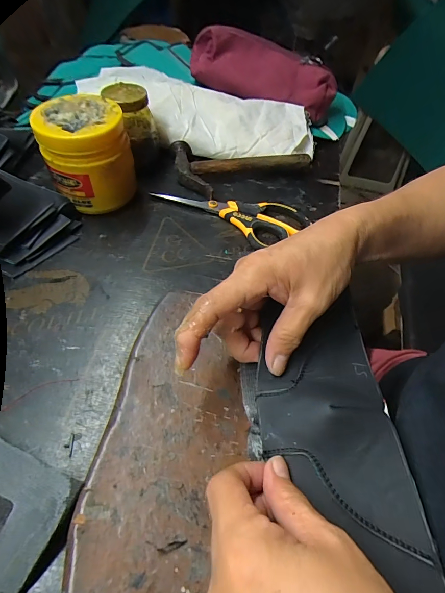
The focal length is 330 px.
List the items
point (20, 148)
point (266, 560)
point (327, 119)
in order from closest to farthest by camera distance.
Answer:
point (266, 560)
point (20, 148)
point (327, 119)

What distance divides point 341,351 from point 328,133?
432mm

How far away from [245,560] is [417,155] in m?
2.210

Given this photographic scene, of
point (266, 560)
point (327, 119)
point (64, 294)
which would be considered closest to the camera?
point (266, 560)

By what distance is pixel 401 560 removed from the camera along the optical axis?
174 mm

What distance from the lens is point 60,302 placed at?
0.320m

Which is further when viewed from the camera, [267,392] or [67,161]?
[67,161]

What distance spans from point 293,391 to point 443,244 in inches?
7.21

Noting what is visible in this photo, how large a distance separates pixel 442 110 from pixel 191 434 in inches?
80.32

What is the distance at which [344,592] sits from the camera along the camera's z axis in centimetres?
12.5

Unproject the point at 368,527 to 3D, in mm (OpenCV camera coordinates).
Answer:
(81, 129, 185)

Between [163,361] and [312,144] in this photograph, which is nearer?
[163,361]

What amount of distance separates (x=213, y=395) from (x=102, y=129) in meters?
0.280

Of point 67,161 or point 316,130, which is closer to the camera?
point 67,161

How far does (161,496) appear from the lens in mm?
208

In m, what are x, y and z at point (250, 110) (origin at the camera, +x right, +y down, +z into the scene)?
(0.042, -0.277, 0.495)

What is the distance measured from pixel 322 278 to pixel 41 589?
0.253 metres

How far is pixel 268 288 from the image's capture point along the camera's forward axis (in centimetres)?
22.0

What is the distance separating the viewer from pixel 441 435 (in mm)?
208

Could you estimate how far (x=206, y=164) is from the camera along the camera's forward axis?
1.447 ft

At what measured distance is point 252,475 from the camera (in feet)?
0.642

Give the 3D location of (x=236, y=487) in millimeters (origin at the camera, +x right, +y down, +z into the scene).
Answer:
(7, 98, 171)

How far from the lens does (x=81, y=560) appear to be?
18.6cm
